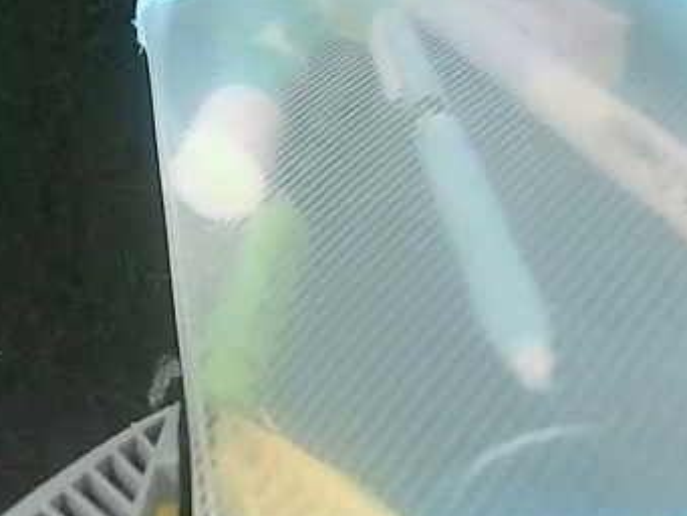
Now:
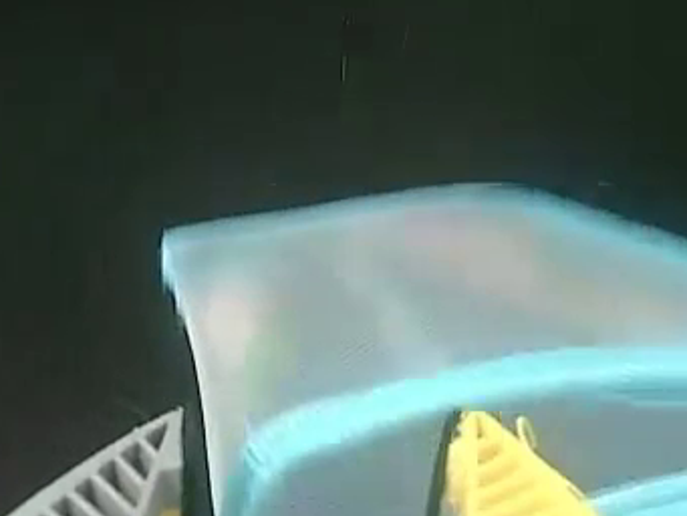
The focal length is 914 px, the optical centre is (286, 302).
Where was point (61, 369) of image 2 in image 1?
out of view
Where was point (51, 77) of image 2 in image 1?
out of view
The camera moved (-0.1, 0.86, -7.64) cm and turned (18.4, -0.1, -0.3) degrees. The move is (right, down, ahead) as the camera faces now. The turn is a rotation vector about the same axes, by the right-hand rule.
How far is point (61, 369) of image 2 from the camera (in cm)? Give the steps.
In image 1: out of view, so can't triangulate
Estimated depth ≈ 32.9 cm
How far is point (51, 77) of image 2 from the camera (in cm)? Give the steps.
In image 1: out of view, so can't triangulate
Estimated depth ≈ 34.8 cm
